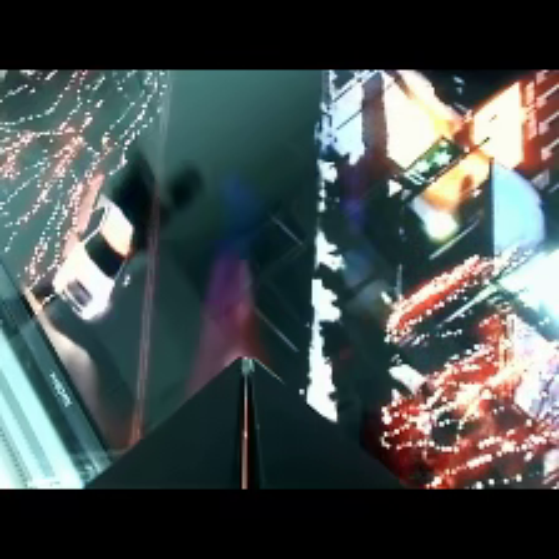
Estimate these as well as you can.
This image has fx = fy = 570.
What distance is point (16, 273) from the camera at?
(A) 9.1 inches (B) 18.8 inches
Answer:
B
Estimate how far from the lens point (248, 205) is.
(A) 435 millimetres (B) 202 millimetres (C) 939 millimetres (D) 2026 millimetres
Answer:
A
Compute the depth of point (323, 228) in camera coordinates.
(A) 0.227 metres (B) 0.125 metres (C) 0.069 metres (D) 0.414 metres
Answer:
D
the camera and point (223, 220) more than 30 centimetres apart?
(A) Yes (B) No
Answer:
A
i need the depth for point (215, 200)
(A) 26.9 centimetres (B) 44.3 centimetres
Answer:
B
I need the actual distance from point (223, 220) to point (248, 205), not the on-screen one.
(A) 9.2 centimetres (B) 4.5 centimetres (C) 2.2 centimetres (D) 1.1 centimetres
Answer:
C
